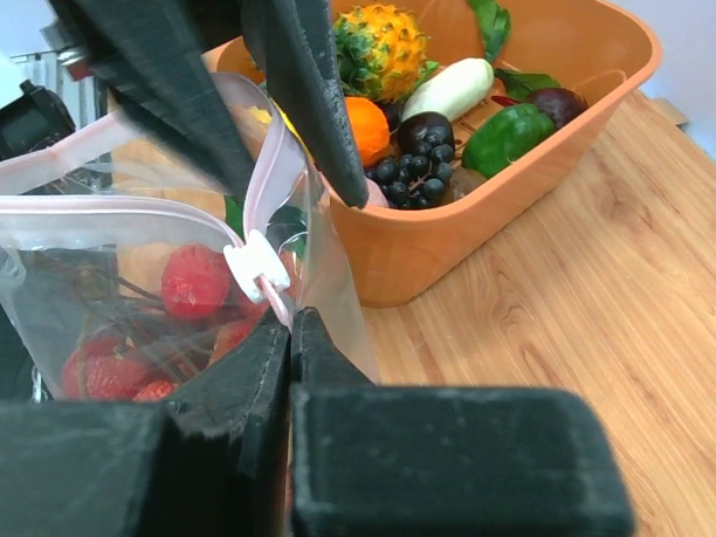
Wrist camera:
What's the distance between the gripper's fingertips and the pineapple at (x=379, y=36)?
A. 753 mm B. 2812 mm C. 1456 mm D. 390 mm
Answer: D
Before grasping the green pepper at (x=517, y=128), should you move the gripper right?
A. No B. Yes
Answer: B
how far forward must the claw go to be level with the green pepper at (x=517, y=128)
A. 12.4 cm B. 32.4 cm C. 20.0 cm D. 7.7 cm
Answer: B
